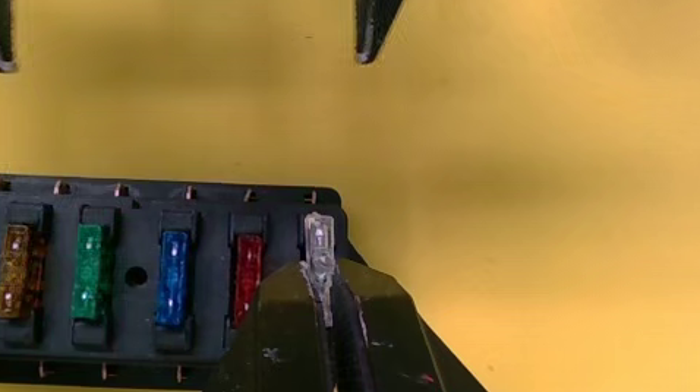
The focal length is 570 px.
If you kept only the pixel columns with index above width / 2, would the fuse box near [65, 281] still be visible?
no
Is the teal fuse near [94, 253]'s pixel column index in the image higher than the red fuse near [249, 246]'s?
no
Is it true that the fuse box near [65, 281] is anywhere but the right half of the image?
yes
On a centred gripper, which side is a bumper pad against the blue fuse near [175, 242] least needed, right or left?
right
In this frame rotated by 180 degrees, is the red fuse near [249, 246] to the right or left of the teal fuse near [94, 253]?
left
